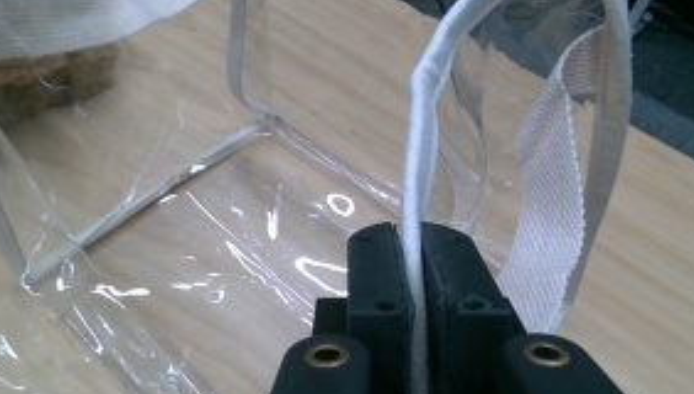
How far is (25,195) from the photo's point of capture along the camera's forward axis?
33.8 centimetres

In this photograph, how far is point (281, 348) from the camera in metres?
0.294

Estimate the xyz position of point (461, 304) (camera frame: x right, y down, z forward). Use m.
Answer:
(0.017, 0.016, 0.077)

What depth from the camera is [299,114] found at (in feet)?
1.365

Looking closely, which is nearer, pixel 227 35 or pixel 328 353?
pixel 328 353

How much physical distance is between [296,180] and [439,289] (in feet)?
0.968

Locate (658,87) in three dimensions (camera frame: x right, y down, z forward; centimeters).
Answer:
(98.3, -34.5, 167.4)

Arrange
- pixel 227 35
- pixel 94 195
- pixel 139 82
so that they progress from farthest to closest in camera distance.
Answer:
pixel 227 35 → pixel 139 82 → pixel 94 195

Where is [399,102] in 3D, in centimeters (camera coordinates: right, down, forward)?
(4.3, -7.6, 43.9)

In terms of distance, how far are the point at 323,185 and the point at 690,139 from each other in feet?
5.066

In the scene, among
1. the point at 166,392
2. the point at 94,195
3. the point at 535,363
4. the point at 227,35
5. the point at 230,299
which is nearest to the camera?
the point at 535,363

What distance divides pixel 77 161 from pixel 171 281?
117 millimetres

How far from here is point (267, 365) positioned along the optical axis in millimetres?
287

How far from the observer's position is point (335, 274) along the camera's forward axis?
0.328 meters

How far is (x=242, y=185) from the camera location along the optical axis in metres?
0.363

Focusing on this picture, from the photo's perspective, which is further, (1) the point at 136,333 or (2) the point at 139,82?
(2) the point at 139,82

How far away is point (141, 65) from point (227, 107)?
8.1cm

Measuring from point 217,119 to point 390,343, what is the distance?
35.0 centimetres

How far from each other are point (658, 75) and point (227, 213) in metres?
1.789

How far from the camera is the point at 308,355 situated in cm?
6.9

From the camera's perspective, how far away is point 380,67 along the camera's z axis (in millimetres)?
467

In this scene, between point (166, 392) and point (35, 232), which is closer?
point (166, 392)

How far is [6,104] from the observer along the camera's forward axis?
1.212 ft
